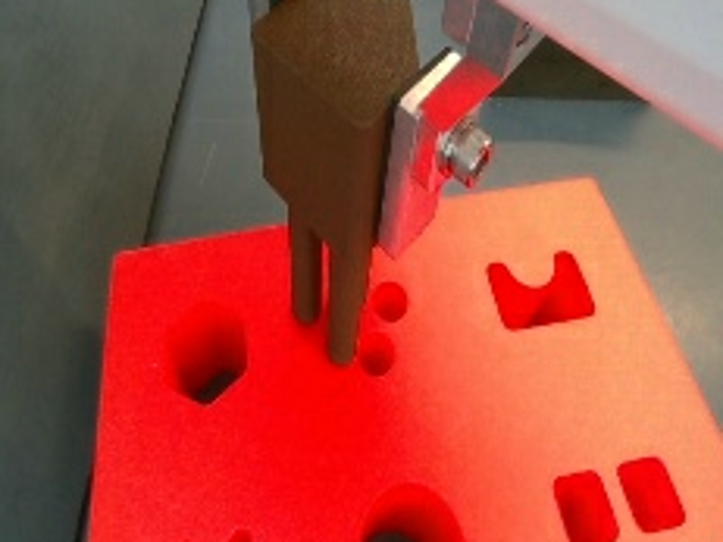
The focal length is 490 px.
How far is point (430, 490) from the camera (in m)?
0.172
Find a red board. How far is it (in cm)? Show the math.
Position in the image: (555, 455)
Edges: (101, 422), (712, 422)
Size in the image = 712 - 101 = 611 px
Real size ~ 23.0 cm
Distance = focal length * real size / size in the image = 490 * 23.0 / 611 = 18.4 cm
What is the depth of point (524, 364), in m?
0.193
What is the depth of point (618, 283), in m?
0.210
